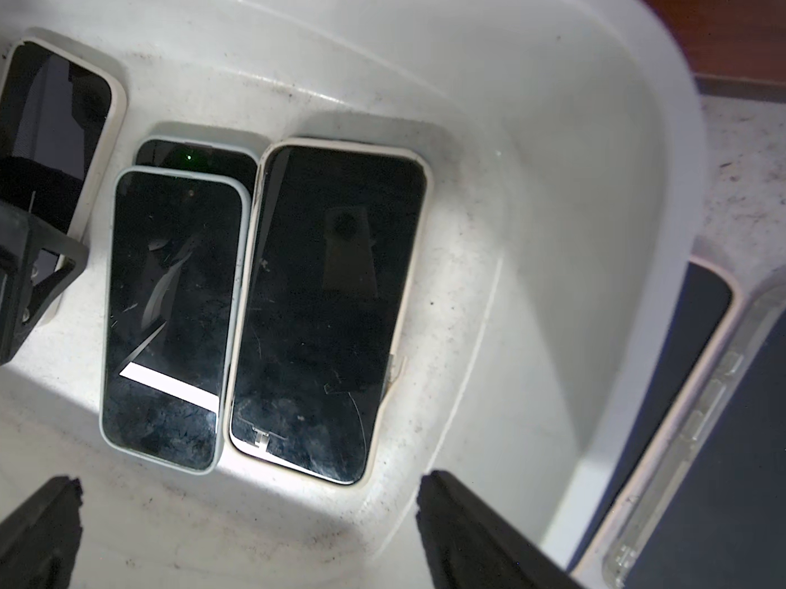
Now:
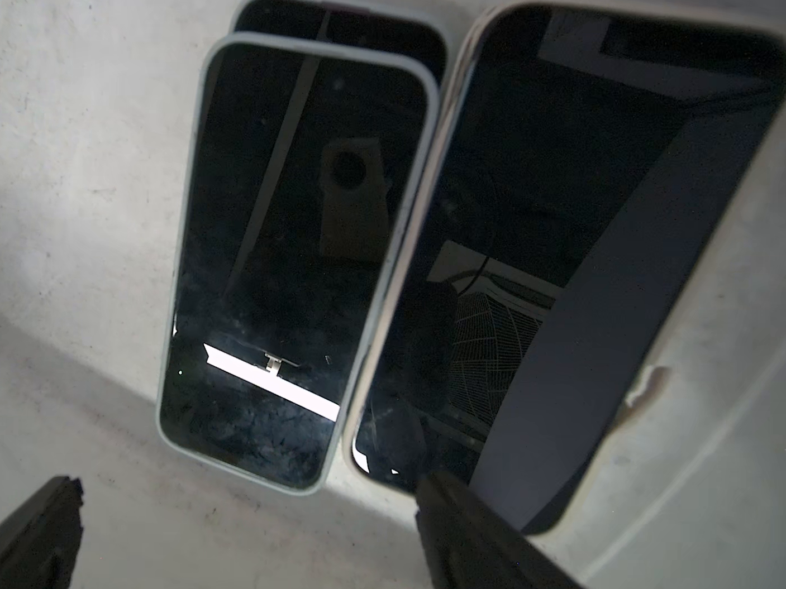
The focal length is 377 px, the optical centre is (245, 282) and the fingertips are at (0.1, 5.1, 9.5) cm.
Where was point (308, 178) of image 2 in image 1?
[181, 250]
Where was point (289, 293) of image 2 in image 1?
[178, 325]
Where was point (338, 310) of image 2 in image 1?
[209, 334]
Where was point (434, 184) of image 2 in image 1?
[253, 250]
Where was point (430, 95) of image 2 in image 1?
[243, 198]
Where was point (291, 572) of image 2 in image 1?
[206, 542]
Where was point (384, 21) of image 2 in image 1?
[220, 152]
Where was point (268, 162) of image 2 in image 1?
[157, 241]
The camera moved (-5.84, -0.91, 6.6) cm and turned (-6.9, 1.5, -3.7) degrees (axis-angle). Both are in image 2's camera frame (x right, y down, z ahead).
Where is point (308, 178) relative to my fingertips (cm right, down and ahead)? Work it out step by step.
Match in image 1: (181, 250)
Lens distortion: small
Without the rotation = (181, 250) rotated by (6.9, -1.5, 3.7) degrees = (173, 199)
Parallax in x = 173 - 308 = -135 px
Pixels from centre = 173 - 245 = -72 px
Depth = (focal length * move right - pixels from centre * move ahead) / parallax = (377 * (-5.84) - (-72) * 6.6) / (-135) = (-2201.68 - (-475.2)) / (-135) = -1726.48 / (-135) = 12.8 cm
Right of the camera ~ 2.1 cm
Down from the camera ~ -3.3 cm
From the fingertips = (right, down, depth) - fingertips = (2.1, -3.3, 12.8) - (0.1, 5.1, 9.5) = (2.0, -8.4, 3.3) cm
If I closed now, would that point be between the fingertips? no
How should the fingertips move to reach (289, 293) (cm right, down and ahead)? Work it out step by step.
Match in image 1: (178, 325)
Lens distortion: small
Without the rotation = (178, 325) rotated by (6.9, -1.5, 3.7) degrees = (167, 275)
Parallax in x = 167 - 289 = -122 px
Pixels from centre = 167 - 245 = -78 px
Depth = (focal length * move right - pixels from centre * move ahead) / parallax = (377 * (-5.84) - (-78) * 6.6) / (-122) = (-2201.68 - (-514.8)) / (-122) = -1686.88 / (-122) = 13.8 cm
Right of the camera = (x - centre x) * depth / focal length = (289 - 245) * 13.8 / 377 = 1.6 cm
Down from the camera = (y - centre y) * depth / focal length = (293 - 282) * 13.8 / 377 = 0.4 cm
From the fingertips = (right, down, depth) - fingertips = (1.6, 0.4, 13.8) - (0.1, 5.1, 9.5) = (1.5, -4.7, 4.3) cm
If I closed now, would that point be between the fingertips? no
